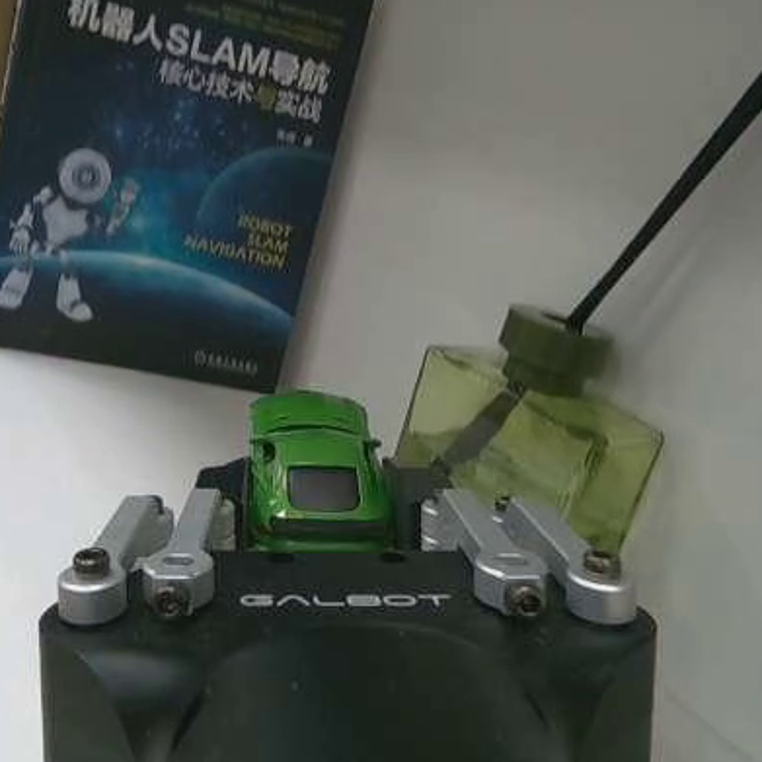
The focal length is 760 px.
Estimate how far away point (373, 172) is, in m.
0.414
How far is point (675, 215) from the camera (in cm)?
27.5
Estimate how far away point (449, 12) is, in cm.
37.4
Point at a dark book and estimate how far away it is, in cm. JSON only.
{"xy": [188, 49], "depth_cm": 41.6}
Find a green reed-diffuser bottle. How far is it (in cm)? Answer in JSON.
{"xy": [509, 421], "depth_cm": 28.3}
